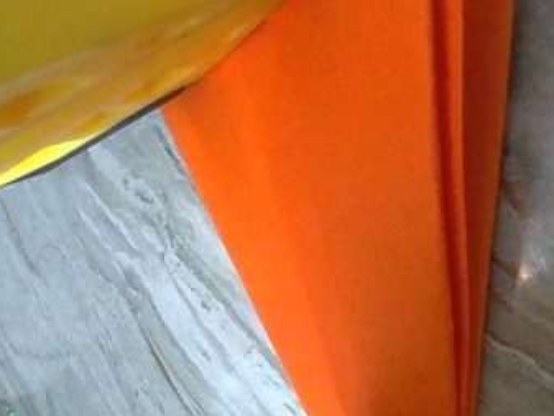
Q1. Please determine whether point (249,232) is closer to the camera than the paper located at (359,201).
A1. No.

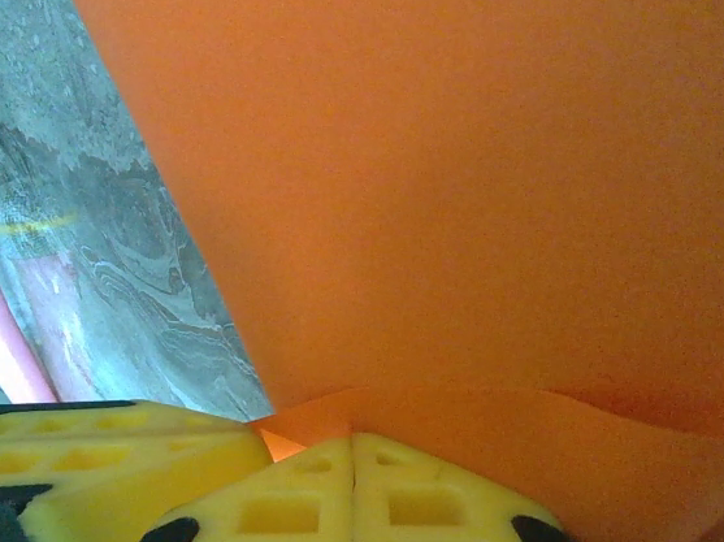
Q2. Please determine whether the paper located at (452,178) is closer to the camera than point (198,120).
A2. Yes.

